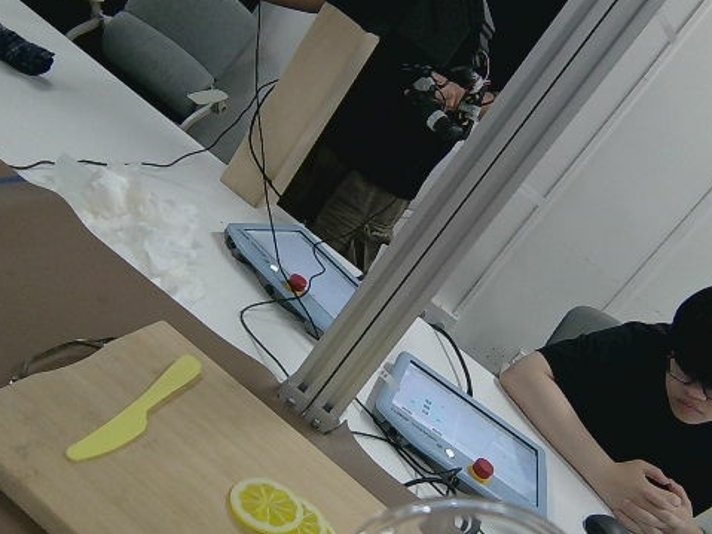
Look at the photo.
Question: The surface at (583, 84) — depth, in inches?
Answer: 21.7 inches

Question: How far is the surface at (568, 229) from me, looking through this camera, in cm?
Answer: 243.1 centimeters

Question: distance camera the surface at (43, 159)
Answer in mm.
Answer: 1040 millimeters

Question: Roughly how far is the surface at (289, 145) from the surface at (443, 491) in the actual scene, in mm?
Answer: 718 millimeters

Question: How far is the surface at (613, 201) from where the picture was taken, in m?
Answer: 2.363 meters

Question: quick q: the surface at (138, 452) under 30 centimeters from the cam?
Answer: no

